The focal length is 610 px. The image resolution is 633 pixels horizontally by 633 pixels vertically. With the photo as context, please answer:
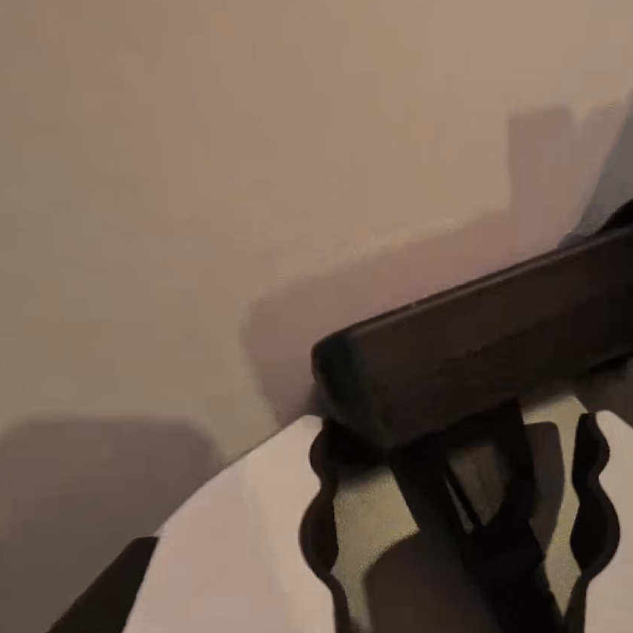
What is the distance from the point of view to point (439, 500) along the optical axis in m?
0.125

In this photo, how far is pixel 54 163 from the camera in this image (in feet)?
0.545

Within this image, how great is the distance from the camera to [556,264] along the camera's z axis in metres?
0.117

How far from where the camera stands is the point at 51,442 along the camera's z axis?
0.489ft

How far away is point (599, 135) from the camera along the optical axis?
16.8cm

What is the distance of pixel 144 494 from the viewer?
5.72 inches

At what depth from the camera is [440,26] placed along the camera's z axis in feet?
0.576

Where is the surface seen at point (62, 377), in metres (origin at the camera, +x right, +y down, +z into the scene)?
(-0.054, 0.016, 0.153)

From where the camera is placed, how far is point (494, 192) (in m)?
0.164

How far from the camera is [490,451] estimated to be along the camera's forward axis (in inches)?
4.84
